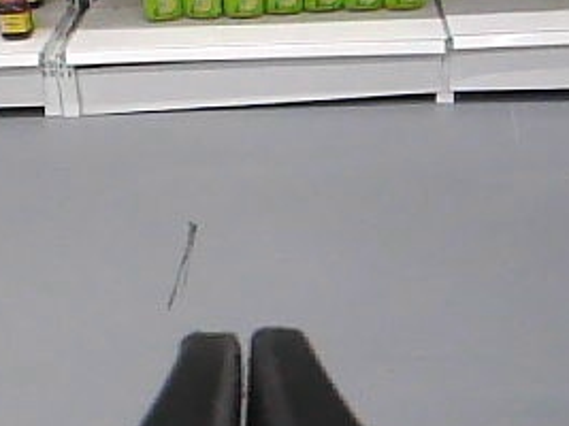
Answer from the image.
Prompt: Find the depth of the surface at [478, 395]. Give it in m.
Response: Maybe 1.559 m.

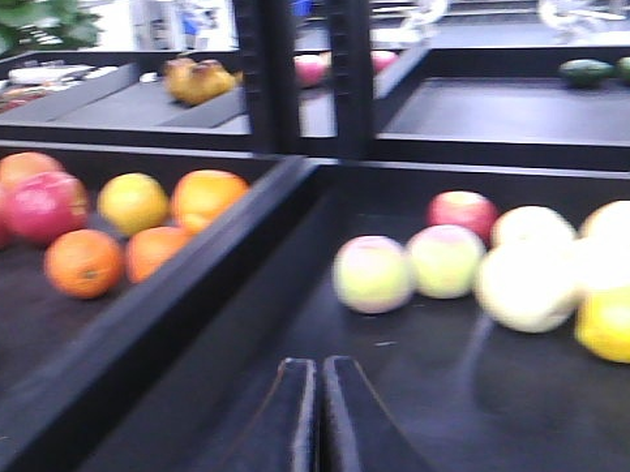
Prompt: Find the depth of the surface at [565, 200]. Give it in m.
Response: Maybe 0.787 m.

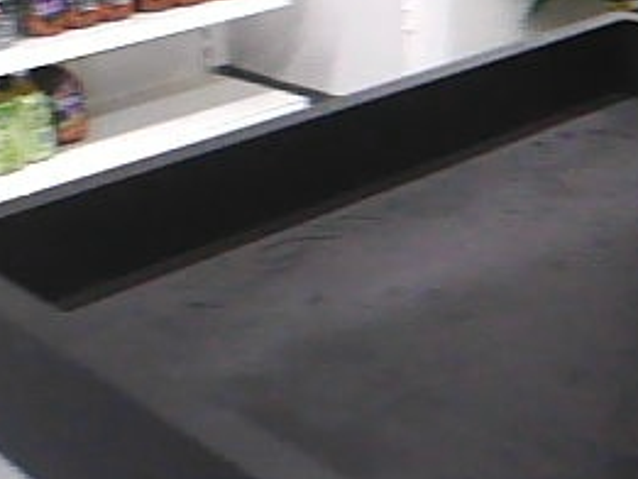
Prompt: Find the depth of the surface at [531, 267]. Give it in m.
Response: Maybe 0.814 m.

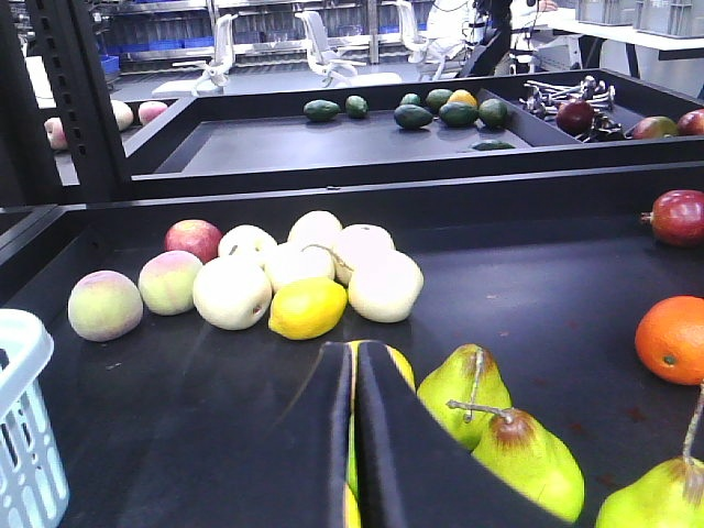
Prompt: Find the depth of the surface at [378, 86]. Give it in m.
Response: Maybe 1.594 m.

